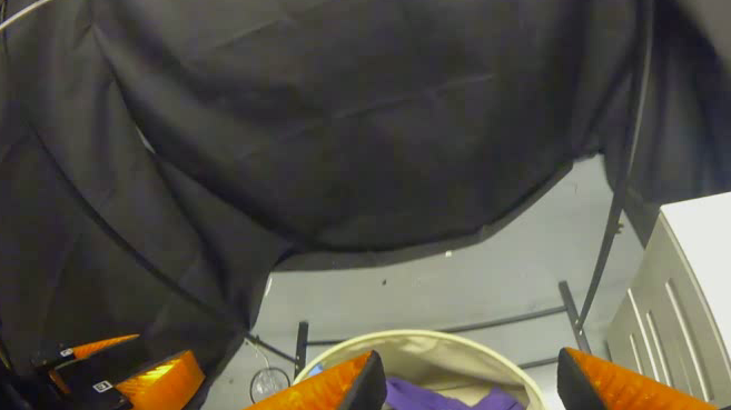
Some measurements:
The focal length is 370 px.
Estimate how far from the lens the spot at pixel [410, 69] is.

85.4 cm

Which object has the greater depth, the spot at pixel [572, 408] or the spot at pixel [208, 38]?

The spot at pixel [208, 38]

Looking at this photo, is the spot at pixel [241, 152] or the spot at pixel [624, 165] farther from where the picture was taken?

The spot at pixel [241, 152]

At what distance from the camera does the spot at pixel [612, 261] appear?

78.2 cm

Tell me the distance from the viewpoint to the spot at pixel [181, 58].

84.7 cm

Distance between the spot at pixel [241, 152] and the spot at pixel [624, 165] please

91.8 cm

